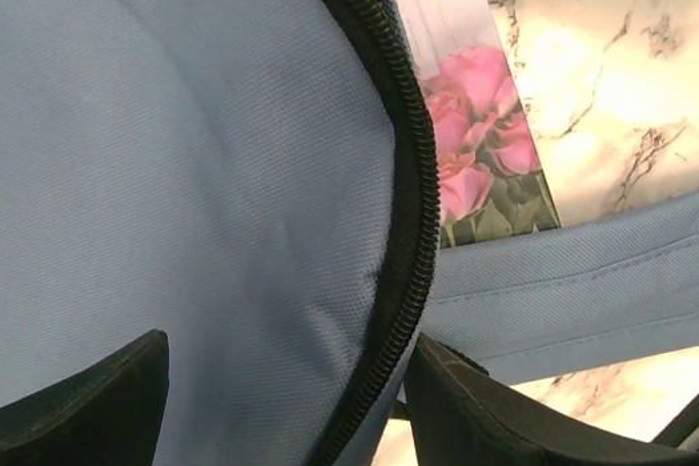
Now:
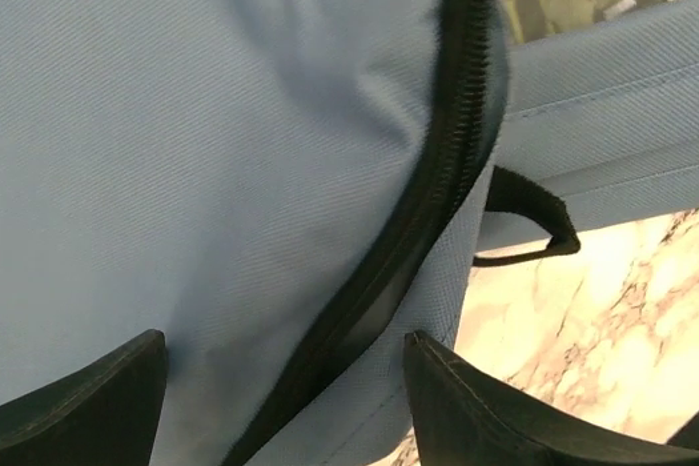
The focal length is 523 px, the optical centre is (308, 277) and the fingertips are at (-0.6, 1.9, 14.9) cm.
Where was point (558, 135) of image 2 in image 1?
[479, 316]
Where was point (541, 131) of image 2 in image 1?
[466, 313]
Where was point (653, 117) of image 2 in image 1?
[551, 308]
